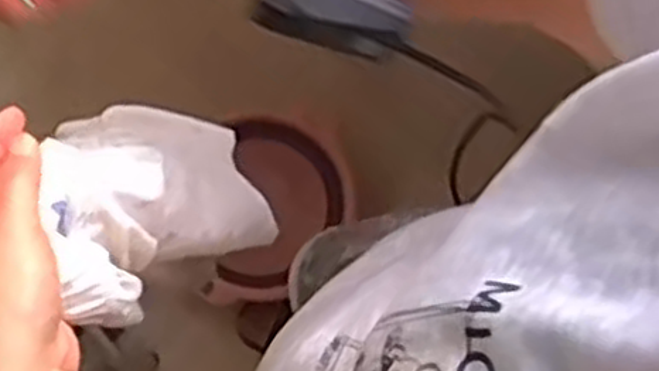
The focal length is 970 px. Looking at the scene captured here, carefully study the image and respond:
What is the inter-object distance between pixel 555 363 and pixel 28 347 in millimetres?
219

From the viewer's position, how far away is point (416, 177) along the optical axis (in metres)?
1.496

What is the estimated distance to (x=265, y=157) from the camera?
158.1 cm

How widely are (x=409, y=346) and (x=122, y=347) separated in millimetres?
1138

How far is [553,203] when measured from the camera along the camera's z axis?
308mm

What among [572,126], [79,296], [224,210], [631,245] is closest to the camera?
[631,245]

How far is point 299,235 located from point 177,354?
0.989ft

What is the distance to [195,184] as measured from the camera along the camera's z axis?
0.585m

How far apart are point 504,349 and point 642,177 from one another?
0.061 metres

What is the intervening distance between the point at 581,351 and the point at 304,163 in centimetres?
131.6

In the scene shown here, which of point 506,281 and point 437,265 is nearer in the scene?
point 506,281

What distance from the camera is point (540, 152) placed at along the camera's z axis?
33.1 centimetres

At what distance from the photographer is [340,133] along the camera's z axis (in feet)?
4.830

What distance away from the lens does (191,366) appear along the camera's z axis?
1.464m

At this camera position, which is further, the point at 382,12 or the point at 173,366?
the point at 173,366

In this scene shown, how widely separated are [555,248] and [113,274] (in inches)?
9.17

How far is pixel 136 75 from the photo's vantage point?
1459 millimetres

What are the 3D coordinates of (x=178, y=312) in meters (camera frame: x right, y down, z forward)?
(-0.224, 0.189, 1.438)

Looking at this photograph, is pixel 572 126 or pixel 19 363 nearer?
pixel 572 126

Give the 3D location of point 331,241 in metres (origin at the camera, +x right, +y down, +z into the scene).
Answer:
(0.001, 0.053, 0.944)

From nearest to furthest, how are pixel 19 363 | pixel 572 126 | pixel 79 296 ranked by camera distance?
pixel 572 126 < pixel 19 363 < pixel 79 296

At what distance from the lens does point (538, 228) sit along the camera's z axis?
30.5 centimetres

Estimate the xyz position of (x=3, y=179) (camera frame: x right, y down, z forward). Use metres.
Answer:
(-0.149, -0.003, 0.431)
